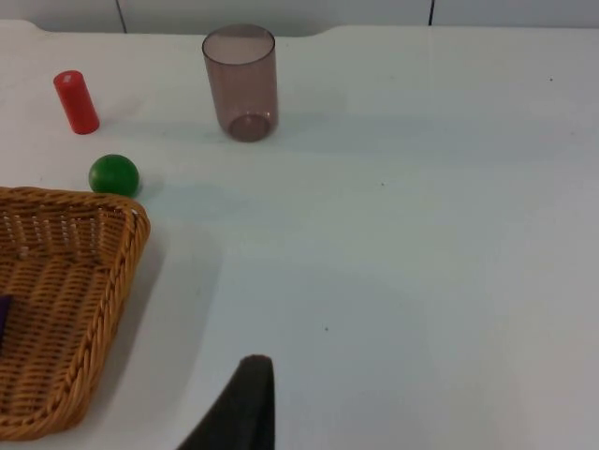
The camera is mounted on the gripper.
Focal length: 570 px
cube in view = no
the spot at (62, 201) or the spot at (519, 166) farther away = the spot at (519, 166)
ball (x, y) = (114, 176)
spatial distance the spot at (282, 256) to the spot at (69, 74) = 29.6 centimeters
